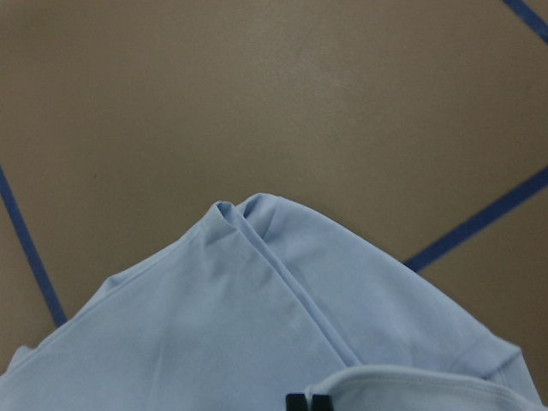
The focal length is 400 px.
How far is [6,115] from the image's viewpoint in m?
0.34

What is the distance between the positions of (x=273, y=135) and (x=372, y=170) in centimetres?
7.5

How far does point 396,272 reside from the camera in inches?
9.79

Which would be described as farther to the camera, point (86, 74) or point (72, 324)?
point (86, 74)

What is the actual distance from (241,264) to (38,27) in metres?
0.29

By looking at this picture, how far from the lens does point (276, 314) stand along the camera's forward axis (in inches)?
10.01

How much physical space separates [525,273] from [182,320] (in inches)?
8.61

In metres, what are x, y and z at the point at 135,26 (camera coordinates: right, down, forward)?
(-0.117, -0.150, 0.333)

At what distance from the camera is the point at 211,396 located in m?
0.26

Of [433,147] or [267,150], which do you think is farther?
[267,150]

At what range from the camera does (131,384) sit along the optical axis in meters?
0.27

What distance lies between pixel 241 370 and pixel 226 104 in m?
0.19

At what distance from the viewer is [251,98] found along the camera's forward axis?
11.66 inches

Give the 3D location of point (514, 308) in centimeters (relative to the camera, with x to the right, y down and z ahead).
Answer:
(14.2, 6.2, 23.4)

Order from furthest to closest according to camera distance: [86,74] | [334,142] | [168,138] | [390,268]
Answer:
[86,74] > [168,138] > [334,142] > [390,268]

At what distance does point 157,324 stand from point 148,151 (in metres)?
0.13

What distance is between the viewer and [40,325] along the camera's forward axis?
0.29m

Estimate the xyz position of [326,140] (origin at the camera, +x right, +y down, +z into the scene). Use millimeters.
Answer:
(36, -44, 277)

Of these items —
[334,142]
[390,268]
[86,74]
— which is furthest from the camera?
[86,74]

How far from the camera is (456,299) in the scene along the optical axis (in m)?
0.24

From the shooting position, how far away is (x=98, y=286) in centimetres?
28.9

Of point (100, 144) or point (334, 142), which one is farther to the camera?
point (100, 144)

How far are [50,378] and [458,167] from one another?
31.7 cm
